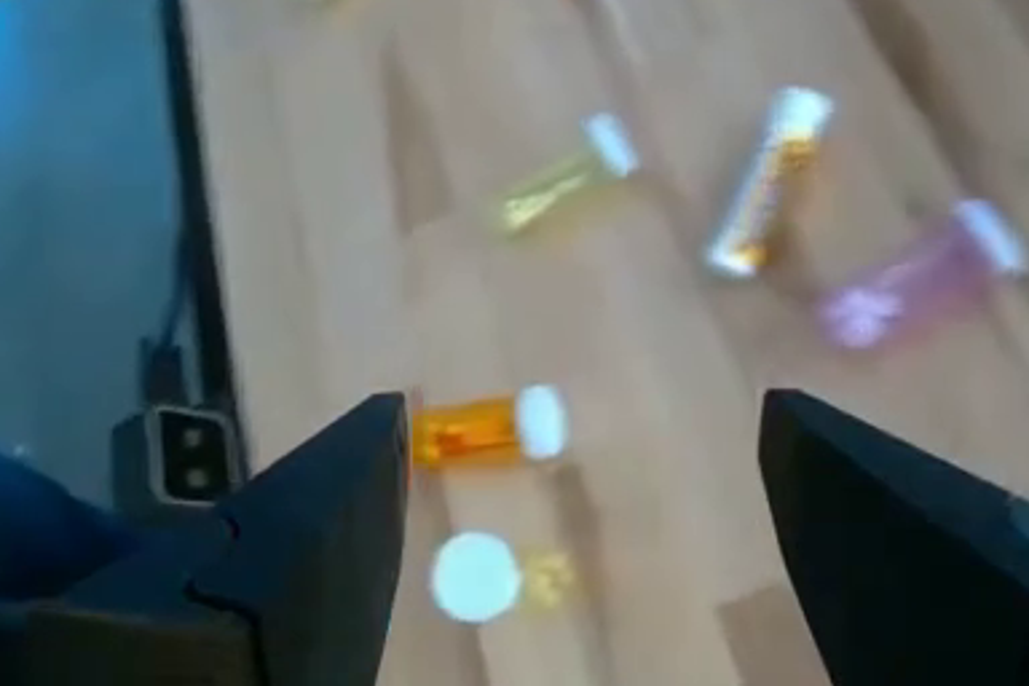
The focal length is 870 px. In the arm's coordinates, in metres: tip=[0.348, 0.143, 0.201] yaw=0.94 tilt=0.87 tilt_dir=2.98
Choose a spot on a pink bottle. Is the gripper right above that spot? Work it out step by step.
Pink bottle: at (925, 277)
Going straight down, the gripper lands at: (849, 552)
Error right in the image ≈ 0.037 m
Error up in the image ≈ 0.089 m
Image right, in the arm's axes = (cos(yaw), sin(yaw)) = (cos(0.94), sin(0.94)) = (0.590, 0.808)
Image up, in the arm's axes = (-sin(yaw), cos(yaw)) = (-0.808, 0.590)
Move = error right × image right + error up × image up = 0.037 × (0.590, 0.808) + 0.089 × (-0.808, 0.590) = (-0.050, 0.082) m
Goal = tip + move = (0.348, 0.143) + (-0.050, 0.082) = (0.298, 0.225) m
Distance to move = √((-0.050)² + 0.082²) = 0.096 m
Lined up (within 0.02 m)? 0.096 ≥ 0.02, so no
